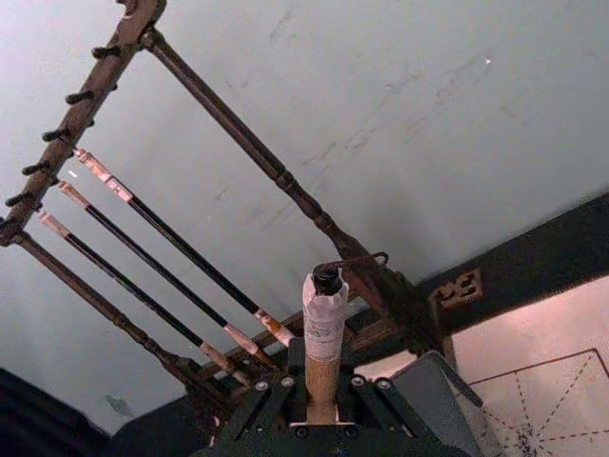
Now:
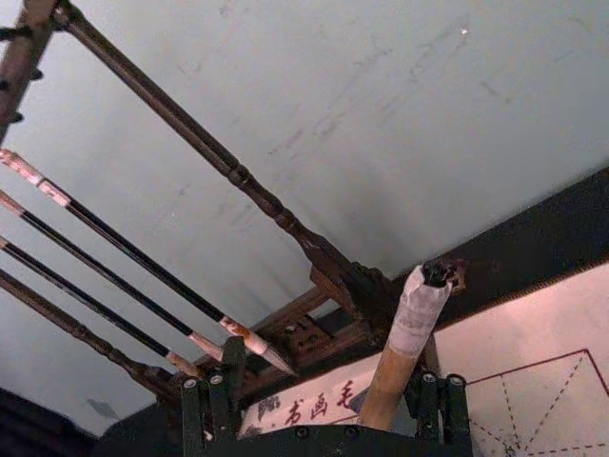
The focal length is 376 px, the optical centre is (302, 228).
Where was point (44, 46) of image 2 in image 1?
[127, 63]
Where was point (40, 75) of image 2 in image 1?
[116, 87]
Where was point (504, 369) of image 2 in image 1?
[518, 367]
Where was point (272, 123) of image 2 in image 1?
[308, 136]
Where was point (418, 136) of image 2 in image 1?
[442, 153]
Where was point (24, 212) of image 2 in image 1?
[88, 206]
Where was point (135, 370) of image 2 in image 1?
[167, 360]
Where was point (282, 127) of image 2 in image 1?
[317, 140]
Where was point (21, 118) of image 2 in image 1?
[94, 123]
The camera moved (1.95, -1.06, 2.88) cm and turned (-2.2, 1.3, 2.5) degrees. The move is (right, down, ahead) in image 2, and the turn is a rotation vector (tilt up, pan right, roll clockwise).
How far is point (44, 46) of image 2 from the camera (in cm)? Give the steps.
Match in image 1: (127, 63)
Lens distortion: small
With the camera's turn undone = (127, 63) rotated by (2.2, -1.3, -2.5) degrees = (106, 52)
Shift in x = 106 - 44 = 62 px
Pixels from centre = 106 - 302 = -196 px
Depth = (focal length · move right - pixels from centre · move ahead) / shift = (376 · 1.95 - (-196) · 2.88) / 62 = (733.2 - (-564.48)) / 62 = 1297.68 / 62 = 20.9 cm
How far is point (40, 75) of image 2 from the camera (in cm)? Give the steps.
Match in image 1: (116, 87)
Lens distortion: small
With the camera's turn undone = (116, 87) rotated by (2.2, -1.3, -2.5) degrees = (96, 77)
Shift in x = 96 - 40 = 56 px
Pixels from centre = 96 - 302 = -206 px
Depth = (focal length · move right - pixels from centre · move ahead) / shift = (376 · 1.95 - (-206) · 2.88) / 56 = (733.2 - (-593.28)) / 56 = 1326.48 / 56 = 23.7 cm
